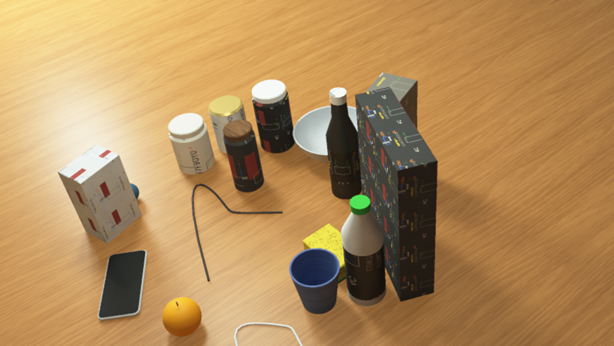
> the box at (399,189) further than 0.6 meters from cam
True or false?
true
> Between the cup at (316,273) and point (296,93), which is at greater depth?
point (296,93)
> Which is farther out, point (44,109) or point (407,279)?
point (44,109)
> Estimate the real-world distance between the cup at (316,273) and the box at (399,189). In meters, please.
about 0.26 meters
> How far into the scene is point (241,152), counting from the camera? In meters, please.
about 1.25 meters
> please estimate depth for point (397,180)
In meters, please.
about 0.90 meters
